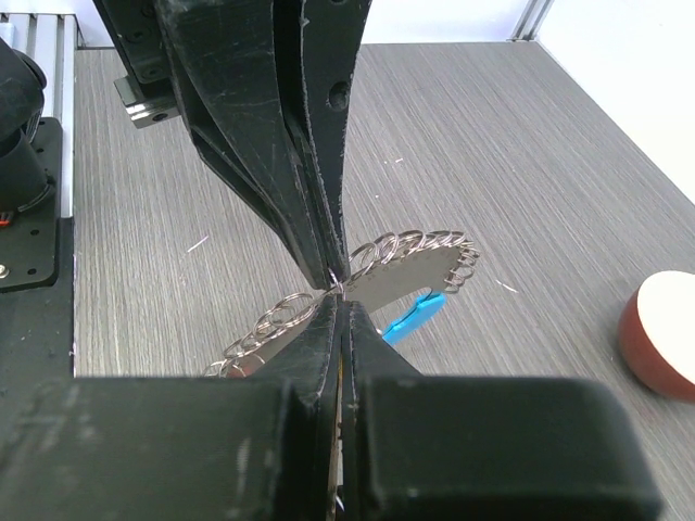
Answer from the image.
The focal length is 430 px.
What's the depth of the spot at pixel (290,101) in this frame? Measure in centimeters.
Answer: 12.3 cm
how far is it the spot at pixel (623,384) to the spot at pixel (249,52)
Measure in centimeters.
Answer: 41.2 cm
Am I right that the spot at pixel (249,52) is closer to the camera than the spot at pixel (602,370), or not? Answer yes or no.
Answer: yes
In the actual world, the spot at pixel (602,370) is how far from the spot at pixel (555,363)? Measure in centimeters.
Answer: 4.5 cm
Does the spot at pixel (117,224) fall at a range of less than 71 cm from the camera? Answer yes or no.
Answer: yes
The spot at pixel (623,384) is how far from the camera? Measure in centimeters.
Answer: 37.2 cm
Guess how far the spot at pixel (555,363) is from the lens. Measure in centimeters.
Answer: 37.3 cm
